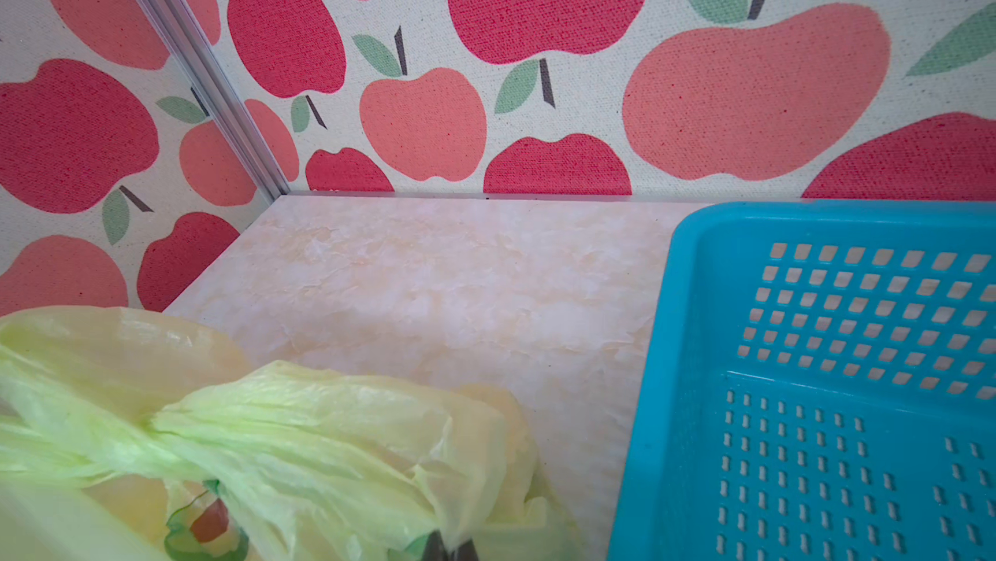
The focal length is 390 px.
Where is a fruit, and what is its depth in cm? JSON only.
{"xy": [739, 101], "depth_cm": 34.9}
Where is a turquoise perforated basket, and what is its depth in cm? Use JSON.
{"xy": [801, 556], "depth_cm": 20.0}
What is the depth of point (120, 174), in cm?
52.0
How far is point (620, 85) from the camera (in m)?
0.380
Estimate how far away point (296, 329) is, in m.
0.430
